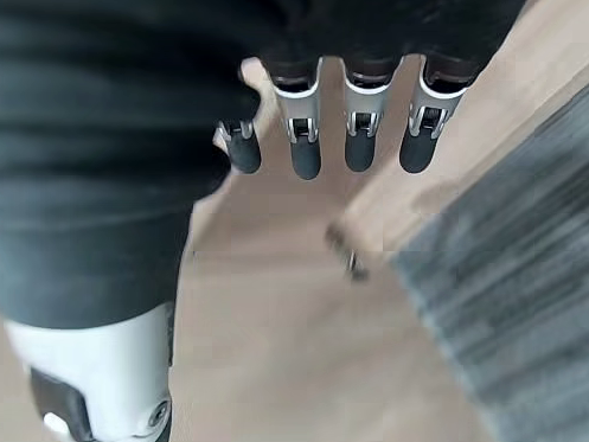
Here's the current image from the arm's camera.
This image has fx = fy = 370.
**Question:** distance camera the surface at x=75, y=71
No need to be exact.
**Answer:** The range from the camera to the surface at x=75, y=71 is 4 cm.

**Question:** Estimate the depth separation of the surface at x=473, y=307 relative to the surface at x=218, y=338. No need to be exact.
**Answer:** From the camera, the surface at x=473, y=307 is more distant than the surface at x=218, y=338 by 25 cm.

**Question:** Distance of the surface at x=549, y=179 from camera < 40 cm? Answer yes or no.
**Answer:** no

